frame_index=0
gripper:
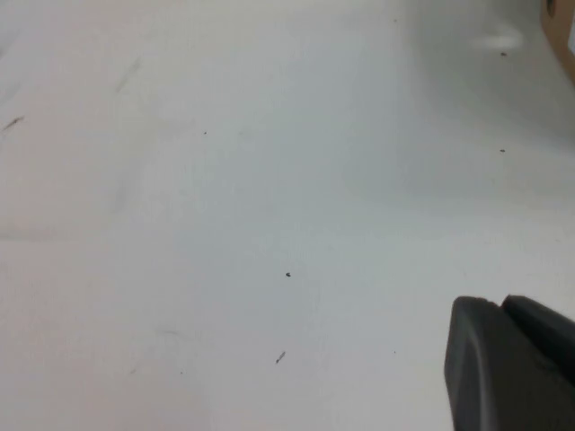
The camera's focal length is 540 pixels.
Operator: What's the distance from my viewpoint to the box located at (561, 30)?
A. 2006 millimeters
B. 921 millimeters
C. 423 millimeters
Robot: C
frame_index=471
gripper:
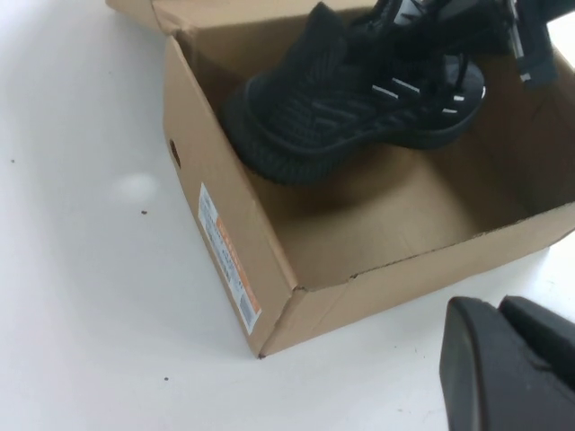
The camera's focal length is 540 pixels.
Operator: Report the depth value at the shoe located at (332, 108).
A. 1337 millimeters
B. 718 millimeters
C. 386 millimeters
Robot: C
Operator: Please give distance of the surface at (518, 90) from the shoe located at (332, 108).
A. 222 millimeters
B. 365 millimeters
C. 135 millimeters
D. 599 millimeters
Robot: A
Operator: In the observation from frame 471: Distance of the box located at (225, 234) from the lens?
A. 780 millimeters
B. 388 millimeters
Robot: B
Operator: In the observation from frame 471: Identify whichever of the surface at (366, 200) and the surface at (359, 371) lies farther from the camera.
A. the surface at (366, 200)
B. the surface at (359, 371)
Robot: A
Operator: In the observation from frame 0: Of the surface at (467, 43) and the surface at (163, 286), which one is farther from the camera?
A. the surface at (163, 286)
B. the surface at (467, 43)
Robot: B
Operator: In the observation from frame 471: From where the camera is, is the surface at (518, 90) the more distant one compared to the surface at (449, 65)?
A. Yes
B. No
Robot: A
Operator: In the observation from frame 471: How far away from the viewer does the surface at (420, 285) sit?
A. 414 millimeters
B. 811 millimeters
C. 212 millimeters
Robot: A
